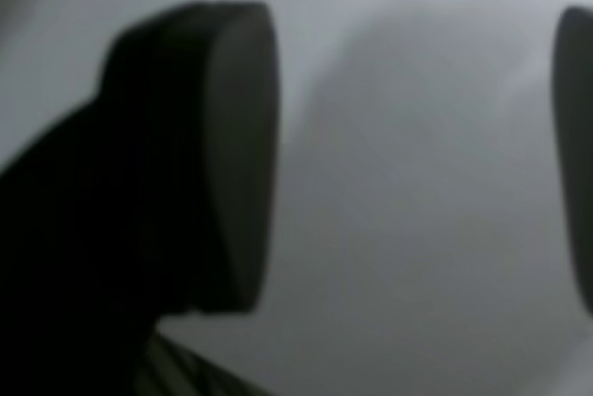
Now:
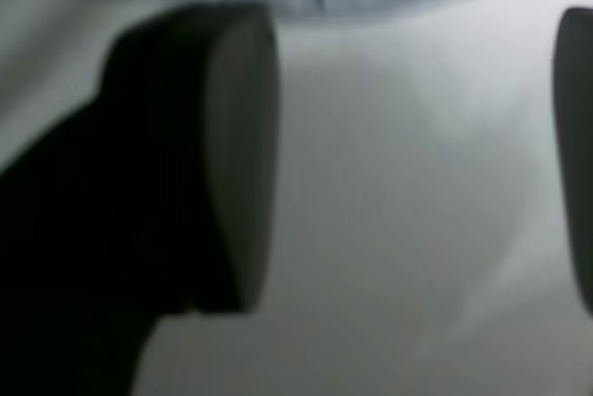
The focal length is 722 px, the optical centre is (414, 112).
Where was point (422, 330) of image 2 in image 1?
[498, 252]
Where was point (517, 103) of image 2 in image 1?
[556, 9]
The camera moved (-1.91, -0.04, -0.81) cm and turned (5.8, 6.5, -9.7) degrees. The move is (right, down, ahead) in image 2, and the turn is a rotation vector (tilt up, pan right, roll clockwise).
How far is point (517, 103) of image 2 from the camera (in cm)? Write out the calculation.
Match in image 1: (556, 9)
Lens distortion: small
Corrected for the turn = (556, 9) rotated by (-5.8, -6.5, 9.7) degrees = (481, 101)
Shift in x = 481 - 517 = -36 px
Pixels from centre = 481 - 414 = 67 px
Depth = (focal length * move right - pixels from centre * move ahead) / shift = (722 * (-1.91) - 67 * (-0.81)) / (-36) = (-1379.02 - (-54.27)) / (-36) = -1324.75 / (-36) = 36.8 cm
